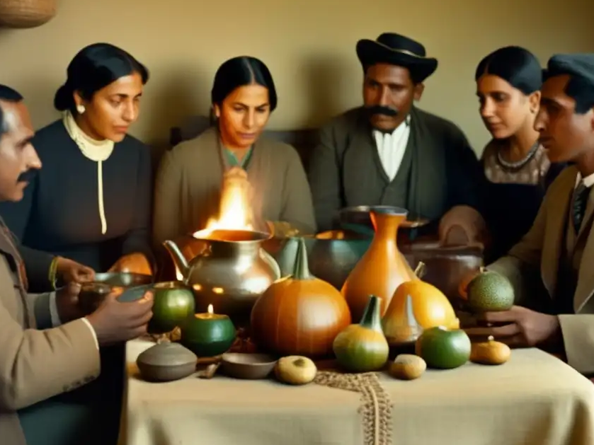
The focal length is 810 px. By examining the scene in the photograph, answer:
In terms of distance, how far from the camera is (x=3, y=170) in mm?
1710

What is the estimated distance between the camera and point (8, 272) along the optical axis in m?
1.73

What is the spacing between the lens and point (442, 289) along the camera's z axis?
1.94 metres

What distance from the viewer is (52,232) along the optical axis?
2641mm

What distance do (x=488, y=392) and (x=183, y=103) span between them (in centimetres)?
217

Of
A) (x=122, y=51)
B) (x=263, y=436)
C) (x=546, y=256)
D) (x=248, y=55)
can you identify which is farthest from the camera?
(x=248, y=55)

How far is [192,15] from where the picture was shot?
3209mm

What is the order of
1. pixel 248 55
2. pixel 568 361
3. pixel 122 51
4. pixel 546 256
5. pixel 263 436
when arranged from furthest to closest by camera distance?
pixel 248 55 → pixel 122 51 → pixel 546 256 → pixel 568 361 → pixel 263 436

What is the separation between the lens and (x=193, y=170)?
2802 mm

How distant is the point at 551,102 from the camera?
2023mm

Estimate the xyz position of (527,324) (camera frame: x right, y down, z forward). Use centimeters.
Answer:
(48, 21, 168)

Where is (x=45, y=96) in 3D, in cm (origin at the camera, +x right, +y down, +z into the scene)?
(-97, -48, 312)

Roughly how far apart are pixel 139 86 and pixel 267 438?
1578 millimetres

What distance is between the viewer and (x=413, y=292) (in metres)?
1.55

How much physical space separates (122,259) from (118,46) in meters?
1.13

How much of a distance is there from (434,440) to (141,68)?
1700mm

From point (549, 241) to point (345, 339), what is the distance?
35.7 inches

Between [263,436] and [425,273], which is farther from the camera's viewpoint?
[425,273]

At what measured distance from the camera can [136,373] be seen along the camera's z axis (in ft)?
4.77

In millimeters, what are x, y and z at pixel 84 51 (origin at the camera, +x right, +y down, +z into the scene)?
(-673, -540, 2576)

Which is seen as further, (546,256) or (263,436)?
(546,256)

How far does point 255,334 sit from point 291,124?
192cm

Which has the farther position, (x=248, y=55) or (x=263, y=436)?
(x=248, y=55)
